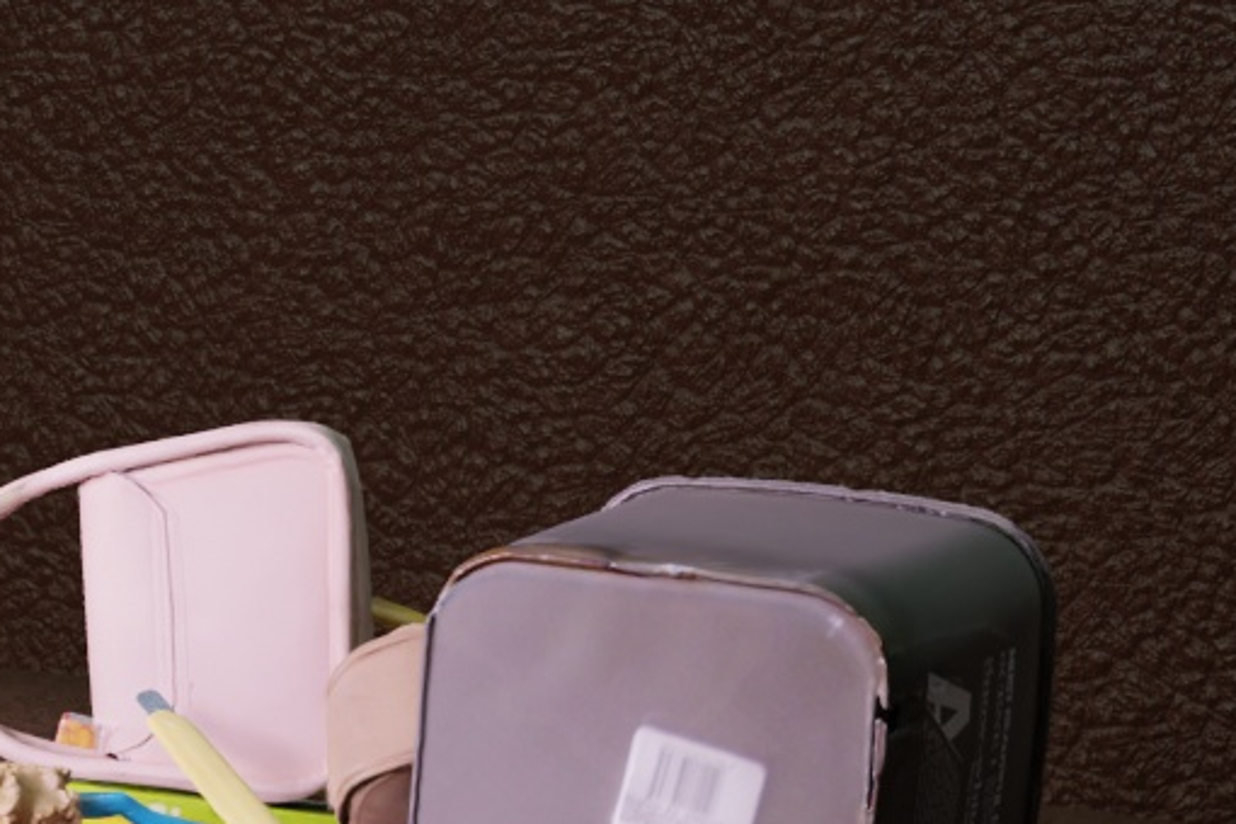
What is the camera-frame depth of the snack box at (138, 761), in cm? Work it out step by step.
Edge pixels: (54, 731), (326, 761)
Actual size parallel to the image plane ≈ 16.3 cm
Apparent size = sqrt((326 - 54)^2 + (761 - 731)^2) = 274 px
Focal length ≈ 2220 px
Distance from the camera = focal length * actual size / apparent size = 2220 * 16.3 / 274 = 132.1 cm
